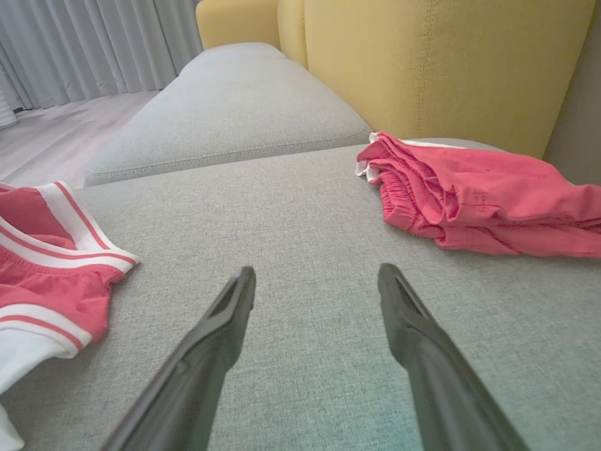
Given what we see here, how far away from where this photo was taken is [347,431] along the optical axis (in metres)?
0.124

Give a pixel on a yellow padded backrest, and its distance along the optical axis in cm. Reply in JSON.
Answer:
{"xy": [443, 62], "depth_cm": 47.5}

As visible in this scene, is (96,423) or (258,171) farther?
(258,171)

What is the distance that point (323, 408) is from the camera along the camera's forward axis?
0.433 ft

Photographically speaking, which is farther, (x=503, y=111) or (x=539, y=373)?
(x=503, y=111)

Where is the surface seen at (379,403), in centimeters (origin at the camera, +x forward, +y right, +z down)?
(13.2, 3.6, 8.1)

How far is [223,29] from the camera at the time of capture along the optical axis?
7.926 ft

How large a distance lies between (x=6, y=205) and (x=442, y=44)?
0.548 m

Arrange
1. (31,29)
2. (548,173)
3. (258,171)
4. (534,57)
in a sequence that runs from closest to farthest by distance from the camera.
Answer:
(548,173) → (258,171) → (534,57) → (31,29)

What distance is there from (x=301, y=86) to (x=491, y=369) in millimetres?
798

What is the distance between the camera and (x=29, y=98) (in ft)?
10.374

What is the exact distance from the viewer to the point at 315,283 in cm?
19.1

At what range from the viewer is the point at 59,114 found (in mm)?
2843

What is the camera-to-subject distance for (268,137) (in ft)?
1.837

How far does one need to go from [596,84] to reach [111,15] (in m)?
3.741

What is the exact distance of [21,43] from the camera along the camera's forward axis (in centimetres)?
293.5

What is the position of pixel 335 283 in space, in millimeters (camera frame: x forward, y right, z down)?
(190, 22, 36)
